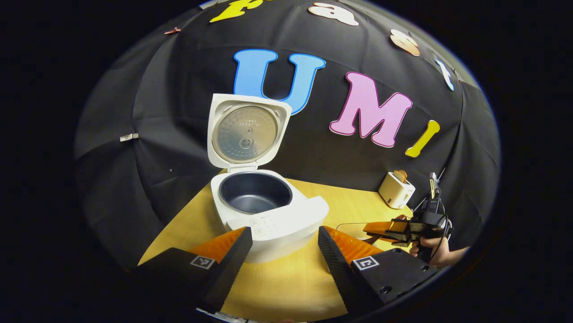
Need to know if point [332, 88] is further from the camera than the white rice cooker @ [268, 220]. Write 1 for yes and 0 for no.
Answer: 1
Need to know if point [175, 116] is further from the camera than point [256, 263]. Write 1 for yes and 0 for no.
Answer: 1
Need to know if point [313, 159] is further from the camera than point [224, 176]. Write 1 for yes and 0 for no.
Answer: 1
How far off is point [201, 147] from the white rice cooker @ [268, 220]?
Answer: My estimate is 605 millimetres.
